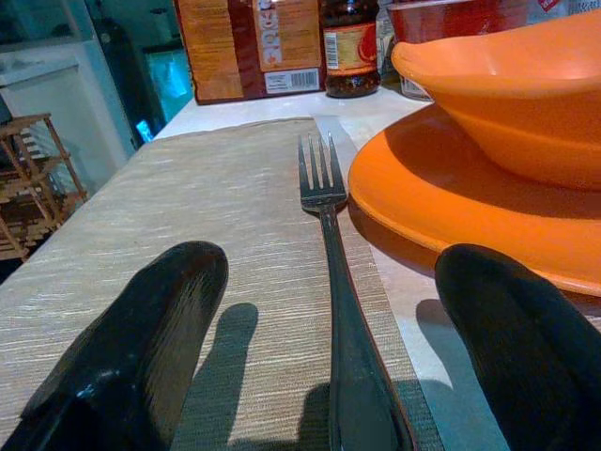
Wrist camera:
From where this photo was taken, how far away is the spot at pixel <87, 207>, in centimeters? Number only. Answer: 23.7
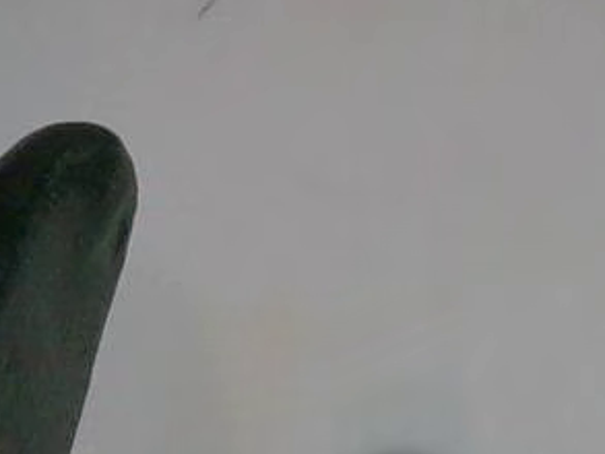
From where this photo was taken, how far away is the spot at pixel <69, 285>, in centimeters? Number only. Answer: 8.2
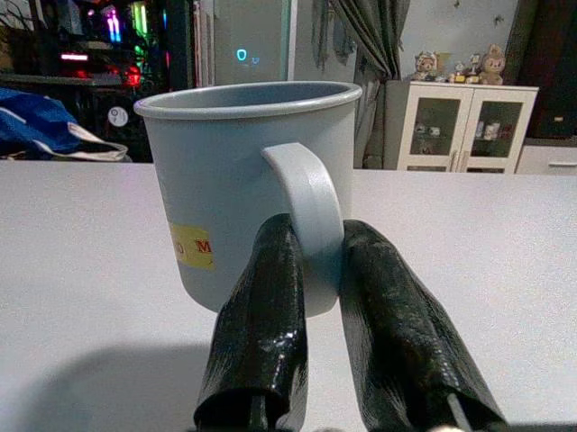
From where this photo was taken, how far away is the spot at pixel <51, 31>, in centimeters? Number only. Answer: 102.7
